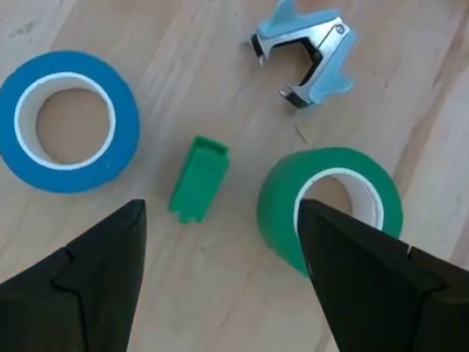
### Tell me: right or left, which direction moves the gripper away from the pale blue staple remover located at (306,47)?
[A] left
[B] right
[A] left

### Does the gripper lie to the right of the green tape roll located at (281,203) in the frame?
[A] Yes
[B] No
[B] No

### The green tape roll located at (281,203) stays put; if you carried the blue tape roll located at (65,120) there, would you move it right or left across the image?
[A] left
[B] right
[B] right

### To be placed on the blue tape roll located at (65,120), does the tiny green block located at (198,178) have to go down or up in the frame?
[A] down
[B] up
[B] up

